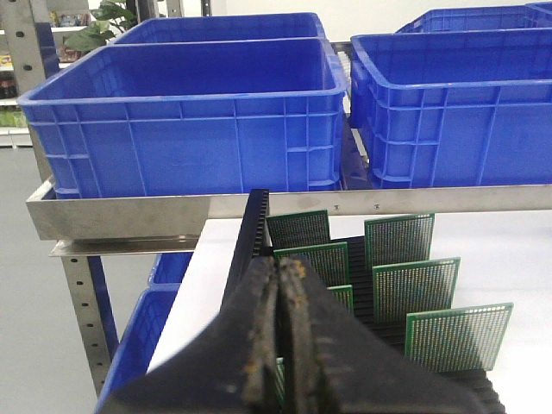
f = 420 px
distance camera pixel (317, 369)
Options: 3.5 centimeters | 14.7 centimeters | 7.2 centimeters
7.2 centimeters
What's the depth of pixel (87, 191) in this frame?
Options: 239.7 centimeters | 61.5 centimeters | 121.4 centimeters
61.5 centimeters
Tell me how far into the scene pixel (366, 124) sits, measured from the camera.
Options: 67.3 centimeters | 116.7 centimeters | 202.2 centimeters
67.3 centimeters
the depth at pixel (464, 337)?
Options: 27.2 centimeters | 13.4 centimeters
27.2 centimeters
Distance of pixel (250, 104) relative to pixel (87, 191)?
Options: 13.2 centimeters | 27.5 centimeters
27.5 centimeters
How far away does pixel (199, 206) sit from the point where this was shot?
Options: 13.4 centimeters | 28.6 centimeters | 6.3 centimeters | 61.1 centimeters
61.1 centimeters
